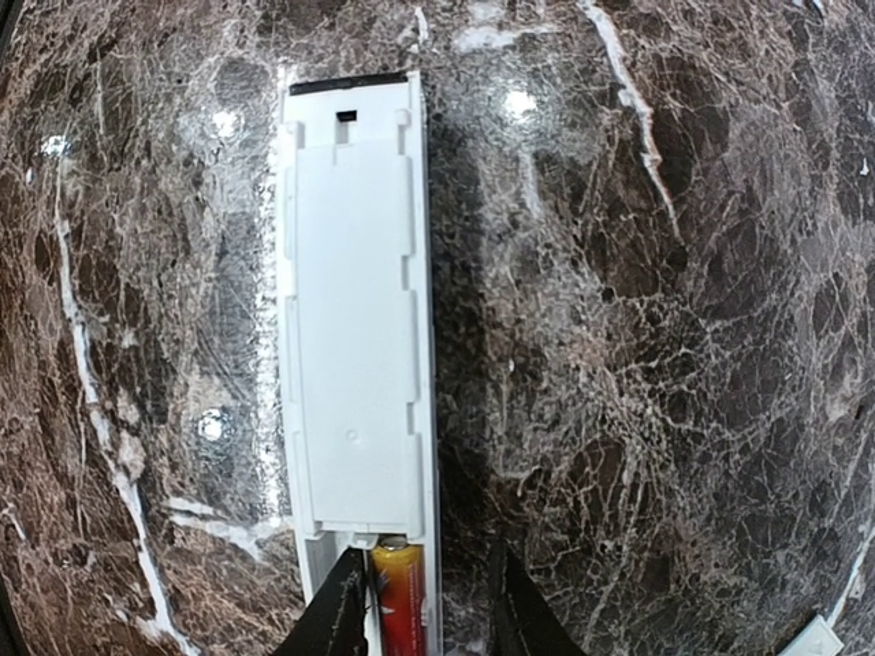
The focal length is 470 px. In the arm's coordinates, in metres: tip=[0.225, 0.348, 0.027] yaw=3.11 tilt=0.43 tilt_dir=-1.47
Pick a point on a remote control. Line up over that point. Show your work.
Remote control: at (353, 316)
Spot straight below the gripper: (426, 566)
Offset right in the image ~ -0.012 m
Offset up in the image ~ 0.054 m
Image right, in the arm's axes = (cos(yaw), sin(yaw)) = (cos(3.11), sin(3.11)) = (-1.000, 0.032)
Image up, in the arm's axes = (-sin(yaw), cos(yaw)) = (-0.032, -1.000)
Move = offset right * image right + offset up * image up = -0.012 * (-1.000, 0.032) + 0.054 * (-0.032, -1.000) = (0.010, -0.054) m
Goal = tip + move = (0.225, 0.348) + (0.010, -0.054) = (0.235, 0.294) m
Distance to move = sqrt(0.010**2 + (-0.054)**2) = 0.055 m
Lined up before moving (within 0.02 m)? 0.055 >= 0.02, so no
